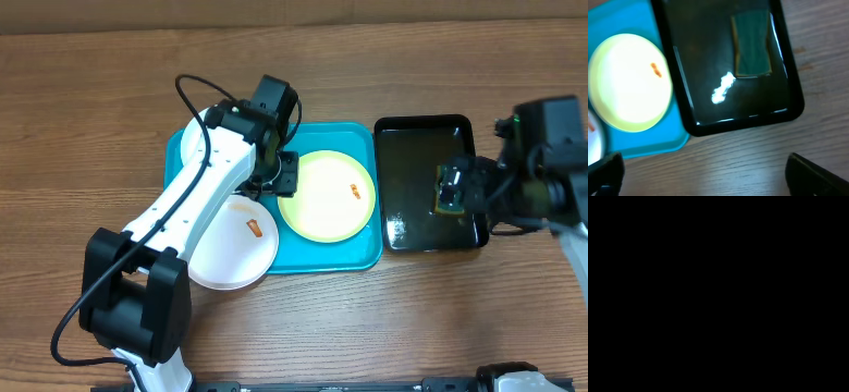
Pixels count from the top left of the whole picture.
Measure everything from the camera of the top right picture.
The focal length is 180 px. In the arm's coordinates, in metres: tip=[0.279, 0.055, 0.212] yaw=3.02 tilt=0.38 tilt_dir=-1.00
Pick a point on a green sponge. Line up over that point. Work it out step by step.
Green sponge: pixel (751, 43)
Spot straight below the gripper: (736, 101)
Gap right in the image: about 0.022 m
Gap up in the image: about 0.090 m
Image right, in the arm's axes = (cos(yaw), sin(yaw)) = (cos(3.02), sin(3.02)) = (-0.993, 0.121)
Image up, in the arm's axes = (-sin(yaw), cos(yaw)) = (-0.121, -0.993)
Move = gap right * image right + gap up * image up = 0.022 * (-0.993, 0.121) + 0.090 * (-0.121, -0.993) = (-0.033, -0.087) m
New position = tip + move = (0.279, 0.055) + (-0.033, -0.087) = (0.246, -0.032) m
Distance to move = sqrt((-0.033)^2 + (-0.087)^2) = 0.093 m
Lined up to begin with (within 0.02 m)? 0.093 >= 0.02, so no
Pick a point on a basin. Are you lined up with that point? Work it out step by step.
Basin: pixel (787, 106)
Spot straight below the gripper: (736, 101)
Gap right in the image: about 0.081 m
Gap up in the image: about -0.004 m
Image right, in the arm's axes = (cos(yaw), sin(yaw)) = (cos(3.02), sin(3.02)) = (-0.993, 0.121)
Image up, in the arm's axes = (-sin(yaw), cos(yaw)) = (-0.121, -0.993)
Move = gap right * image right + gap up * image up = 0.081 * (-0.993, 0.121) + (-0.004) * (-0.121, -0.993) = (-0.080, 0.014) m
New position = tip + move = (0.279, 0.055) + (-0.080, 0.014) = (0.199, 0.069) m
Distance to move = sqrt((-0.080)^2 + 0.014^2) = 0.081 m
Lined up (within 0.02 m)? 0.081 >= 0.02, so no
